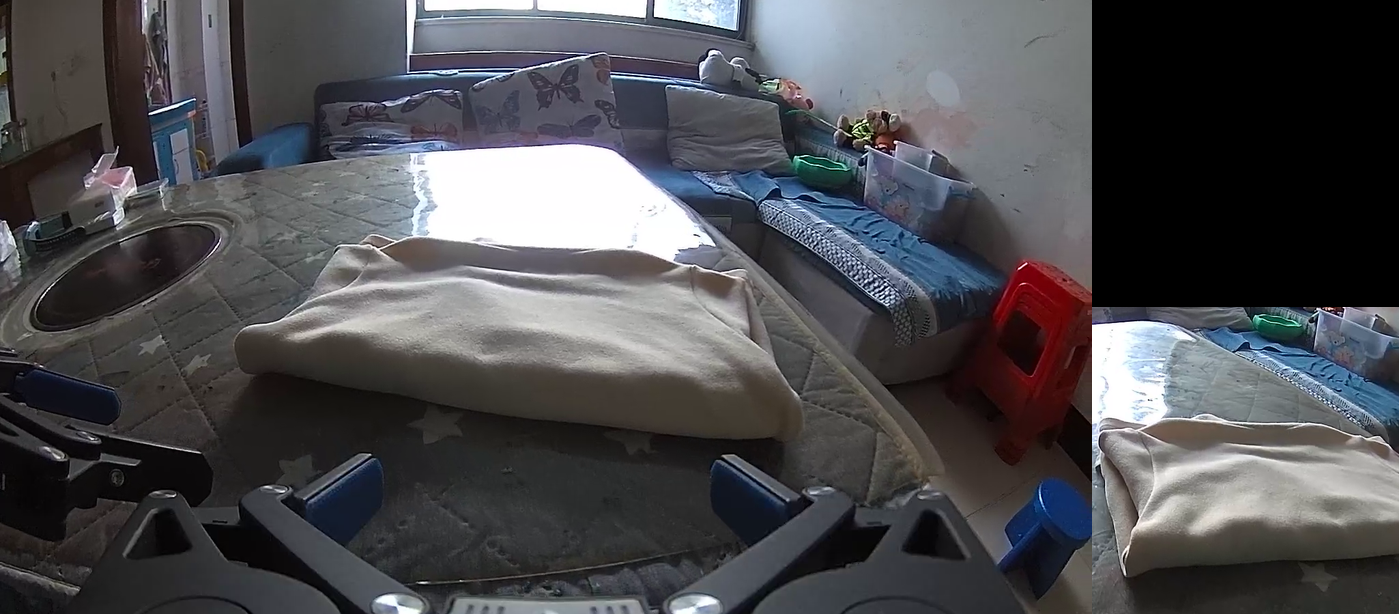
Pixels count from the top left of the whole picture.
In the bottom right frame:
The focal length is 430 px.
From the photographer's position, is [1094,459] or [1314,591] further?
[1094,459]

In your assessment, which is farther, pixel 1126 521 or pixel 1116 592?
pixel 1126 521

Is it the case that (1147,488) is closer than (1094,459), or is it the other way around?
(1147,488)

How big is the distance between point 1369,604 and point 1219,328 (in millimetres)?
2223

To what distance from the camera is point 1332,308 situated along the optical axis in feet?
7.643

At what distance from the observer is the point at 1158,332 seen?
0.714 meters

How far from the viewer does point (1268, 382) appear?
58.5cm

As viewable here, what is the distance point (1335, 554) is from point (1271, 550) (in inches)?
2.00

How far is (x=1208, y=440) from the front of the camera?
0.339m

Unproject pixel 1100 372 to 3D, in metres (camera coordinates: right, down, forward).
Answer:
(-0.174, -0.115, 0.496)

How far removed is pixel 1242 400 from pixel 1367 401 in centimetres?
138.8

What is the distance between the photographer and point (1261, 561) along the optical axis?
24.9 cm

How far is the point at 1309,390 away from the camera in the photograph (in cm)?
174.9

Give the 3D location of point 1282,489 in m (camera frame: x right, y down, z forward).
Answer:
(0.025, 0.019, 0.290)

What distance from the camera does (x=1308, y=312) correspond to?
7.894ft

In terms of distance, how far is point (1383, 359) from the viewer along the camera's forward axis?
2061 mm

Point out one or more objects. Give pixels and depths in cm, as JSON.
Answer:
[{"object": "cream garment", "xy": [1271, 494], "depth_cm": 28.0}]

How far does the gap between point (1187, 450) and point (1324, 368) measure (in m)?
1.817
